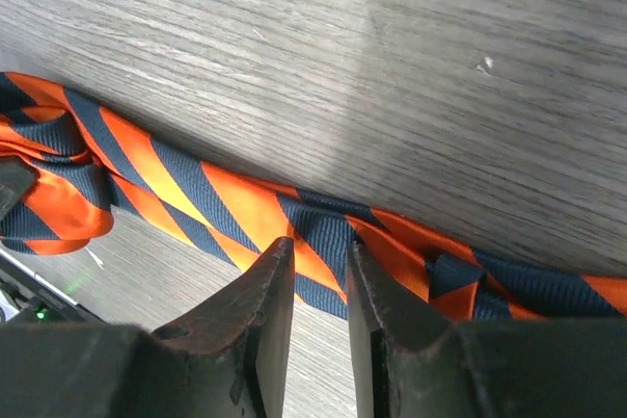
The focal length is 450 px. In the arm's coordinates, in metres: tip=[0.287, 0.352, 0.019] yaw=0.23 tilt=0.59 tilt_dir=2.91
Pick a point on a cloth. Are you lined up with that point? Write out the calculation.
Cloth: pixel (105, 164)
Where the gripper would land: (318, 250)
Gap right in the image ≈ -0.109 m
Gap up in the image ≈ 0.000 m
Image right, in the arm's axes = (cos(yaw), sin(yaw)) = (cos(0.23), sin(0.23)) = (0.974, 0.228)
Image up, in the arm's axes = (-sin(yaw), cos(yaw)) = (-0.228, 0.974)
Move = gap right × image right + gap up × image up = -0.109 × (0.974, 0.228) + 0.000 × (-0.228, 0.974) = (-0.106, -0.025) m
New position = tip + move = (0.287, 0.352) + (-0.106, -0.025) = (0.181, 0.327) m
Length of the move = √((-0.106)² + (-0.025)²) = 0.109 m
Lined up (within 0.02 m)? 0.109 ≥ 0.02, so no
